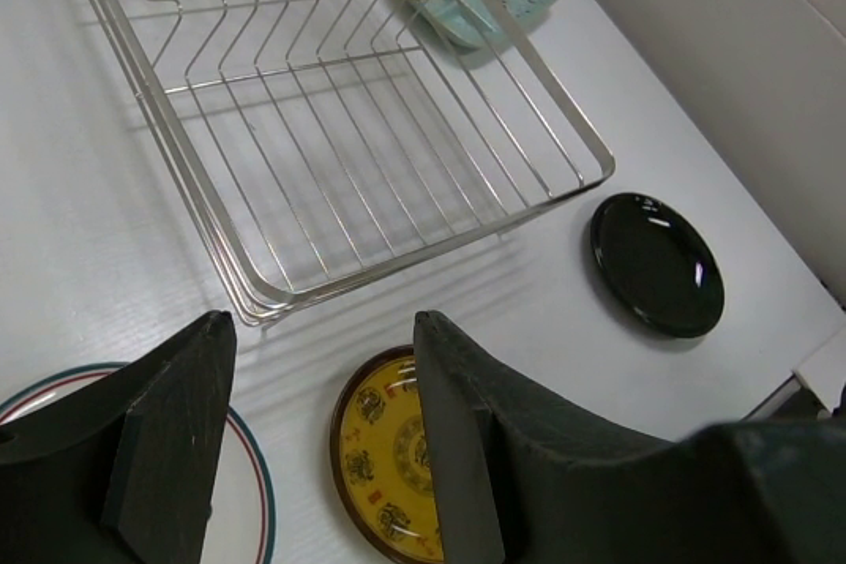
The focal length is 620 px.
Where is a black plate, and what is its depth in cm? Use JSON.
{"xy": [658, 266], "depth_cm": 58.3}
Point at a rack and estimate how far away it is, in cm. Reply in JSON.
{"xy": [338, 147], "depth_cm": 52.6}
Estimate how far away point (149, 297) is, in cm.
40.9
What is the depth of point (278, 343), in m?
0.426
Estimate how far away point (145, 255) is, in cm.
42.2
